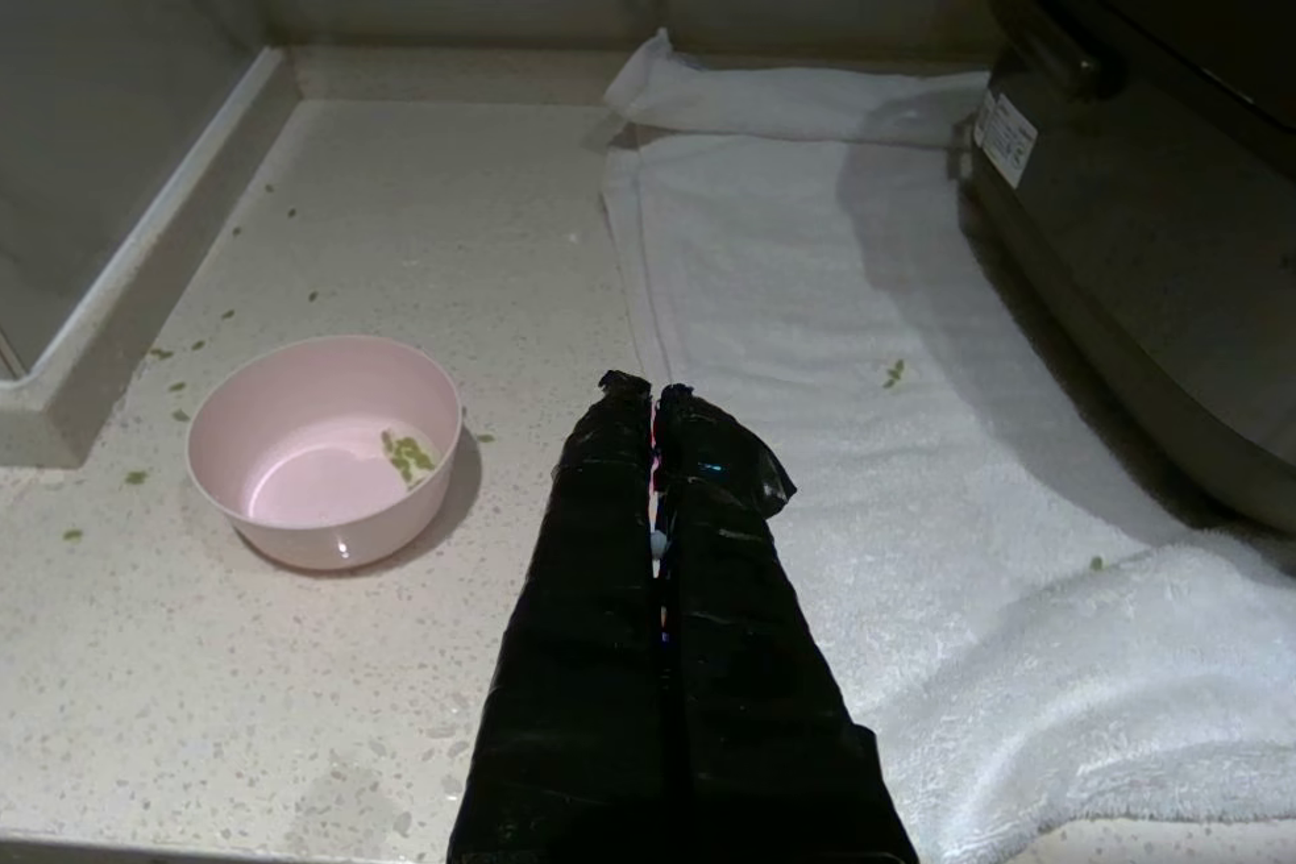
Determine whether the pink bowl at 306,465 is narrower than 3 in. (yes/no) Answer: No
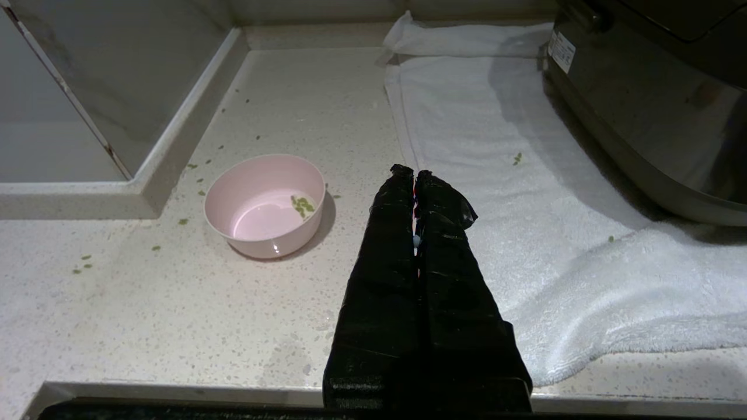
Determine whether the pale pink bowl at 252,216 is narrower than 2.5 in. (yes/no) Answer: No
